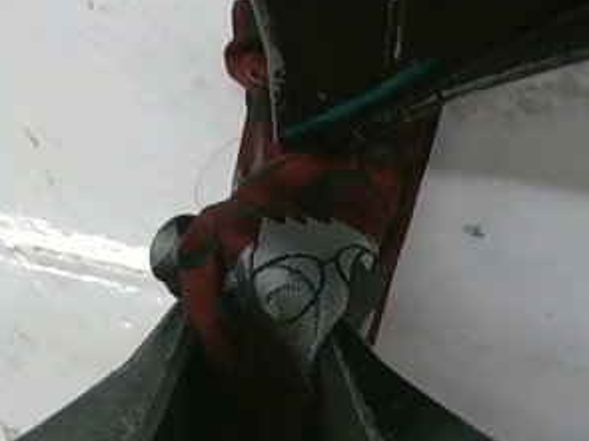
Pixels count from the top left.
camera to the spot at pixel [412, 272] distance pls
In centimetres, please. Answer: Around 19 cm.
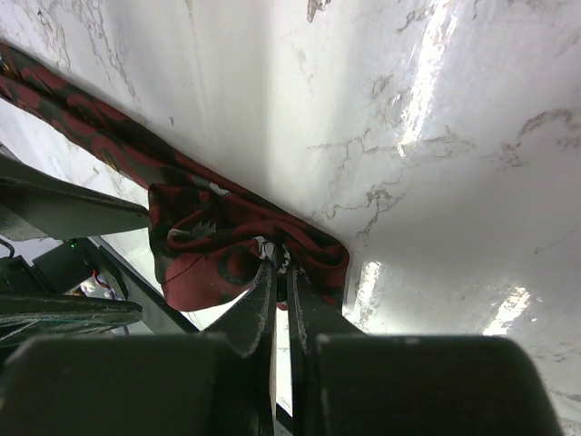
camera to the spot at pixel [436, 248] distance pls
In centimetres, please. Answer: Around 11 cm.
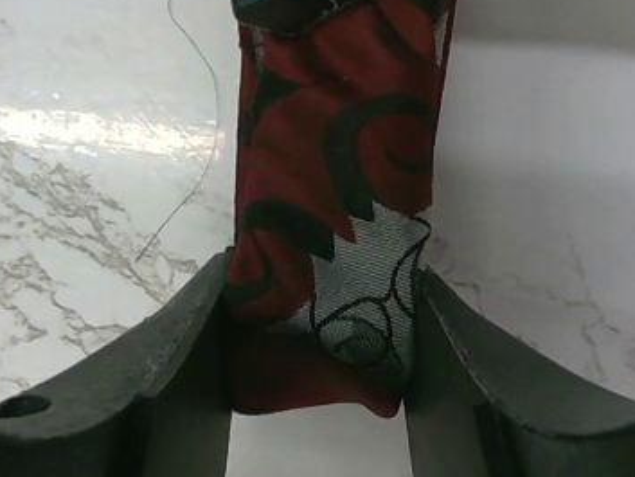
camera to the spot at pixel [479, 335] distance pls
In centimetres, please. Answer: Around 10 cm.
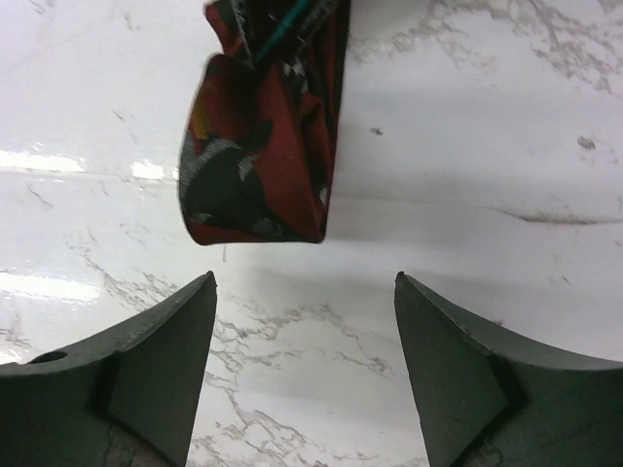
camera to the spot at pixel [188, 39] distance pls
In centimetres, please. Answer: Around 15 cm.
